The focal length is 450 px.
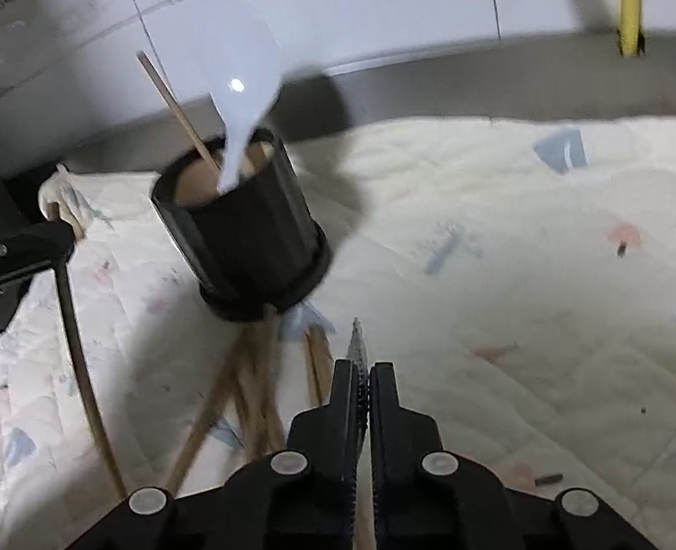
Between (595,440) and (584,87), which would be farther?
(584,87)

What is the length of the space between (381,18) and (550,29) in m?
0.153

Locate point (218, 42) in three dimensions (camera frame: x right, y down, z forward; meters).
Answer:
(-0.114, -0.215, 0.371)

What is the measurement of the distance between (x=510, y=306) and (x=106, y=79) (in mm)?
466

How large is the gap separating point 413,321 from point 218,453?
0.154 m

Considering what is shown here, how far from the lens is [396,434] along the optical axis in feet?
0.297

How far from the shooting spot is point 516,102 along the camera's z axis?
35.9 cm

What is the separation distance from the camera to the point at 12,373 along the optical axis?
0.375m

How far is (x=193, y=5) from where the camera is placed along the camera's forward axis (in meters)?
0.357

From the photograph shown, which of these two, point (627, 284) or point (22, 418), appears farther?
point (22, 418)

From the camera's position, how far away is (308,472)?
0.255 feet

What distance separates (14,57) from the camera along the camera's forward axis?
1.324 ft

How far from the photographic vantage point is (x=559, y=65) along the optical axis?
0.325m

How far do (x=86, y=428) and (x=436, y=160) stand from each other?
371 mm

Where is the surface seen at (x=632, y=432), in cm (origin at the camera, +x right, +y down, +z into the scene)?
(15.5, 8.6, 19.3)

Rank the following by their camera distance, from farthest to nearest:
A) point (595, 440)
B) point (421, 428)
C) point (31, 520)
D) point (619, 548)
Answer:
1. point (31, 520)
2. point (595, 440)
3. point (421, 428)
4. point (619, 548)

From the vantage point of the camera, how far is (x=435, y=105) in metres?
0.374

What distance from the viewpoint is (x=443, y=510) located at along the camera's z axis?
0.072 meters

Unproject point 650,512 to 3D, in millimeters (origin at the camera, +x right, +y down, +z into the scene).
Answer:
(151, 119, 160)

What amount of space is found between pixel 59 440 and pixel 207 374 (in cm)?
14.8

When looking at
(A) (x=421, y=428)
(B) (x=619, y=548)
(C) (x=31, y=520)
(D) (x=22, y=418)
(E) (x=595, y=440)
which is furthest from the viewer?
(D) (x=22, y=418)

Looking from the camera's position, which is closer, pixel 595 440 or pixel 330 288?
pixel 595 440

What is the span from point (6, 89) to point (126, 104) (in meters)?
0.207
